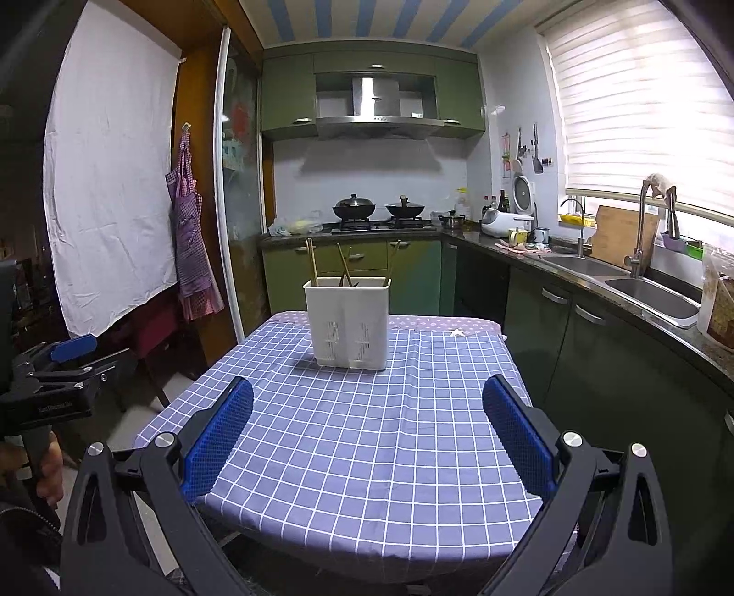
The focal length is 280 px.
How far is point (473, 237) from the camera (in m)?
1.637
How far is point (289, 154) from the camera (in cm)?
215.5
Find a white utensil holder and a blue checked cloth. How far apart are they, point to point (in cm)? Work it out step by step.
White utensil holder: at (347, 319), depth ≈ 48.1 cm
Blue checked cloth: at (386, 477), depth ≈ 28.8 cm
Gap in the image plane ≈ 18.5 cm
Depth gap = 48.1 - 28.8 = 19.3 cm
Straight-line distance = √(gap in the image plane² + depth gap²) = √(18.5² + 19.3²) = 26.7 cm
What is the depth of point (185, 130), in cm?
109.1
